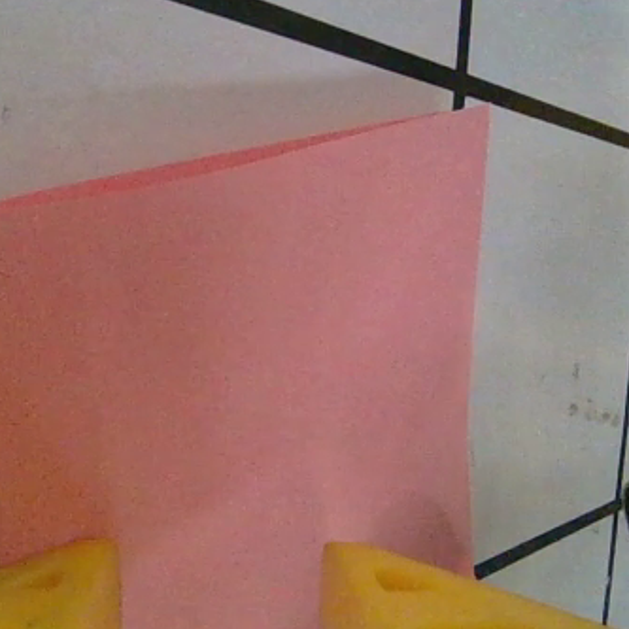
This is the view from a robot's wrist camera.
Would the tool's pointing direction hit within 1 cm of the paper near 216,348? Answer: No.
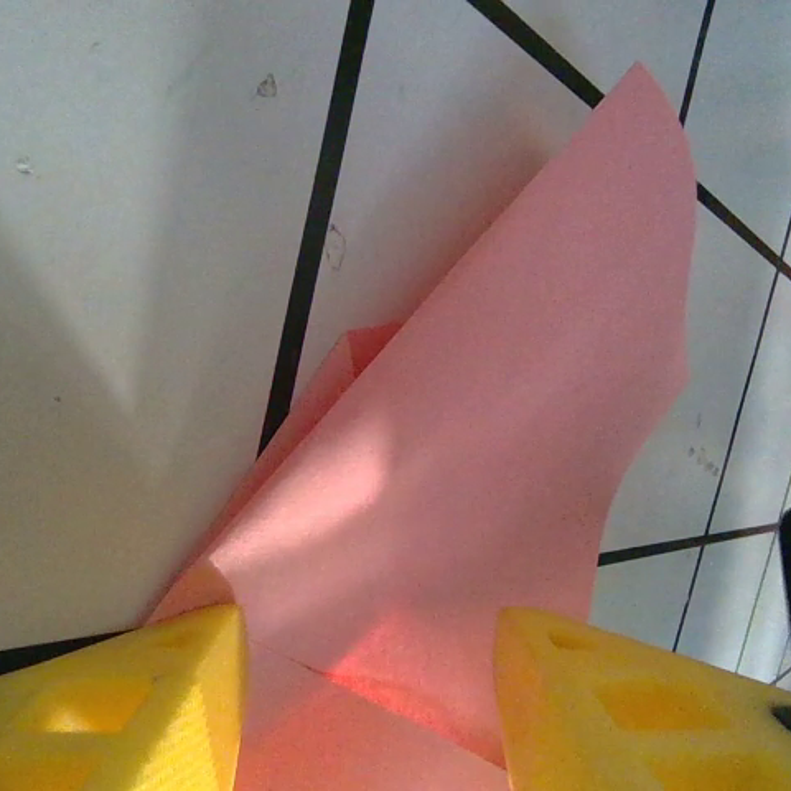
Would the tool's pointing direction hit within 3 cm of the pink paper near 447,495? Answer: Yes.
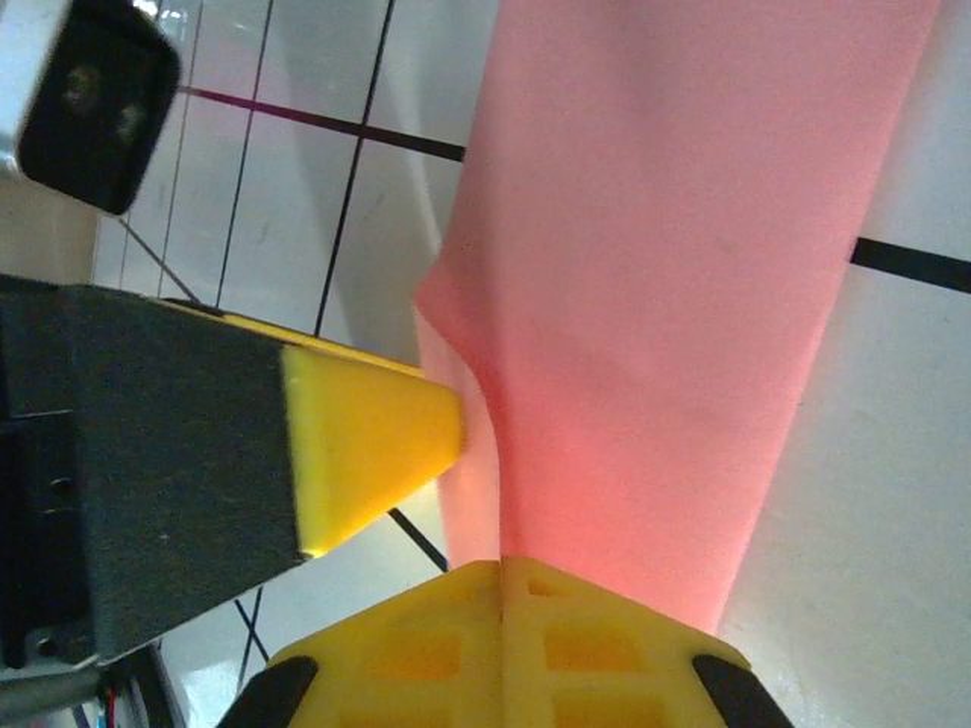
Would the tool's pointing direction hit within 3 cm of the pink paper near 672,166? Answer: No.
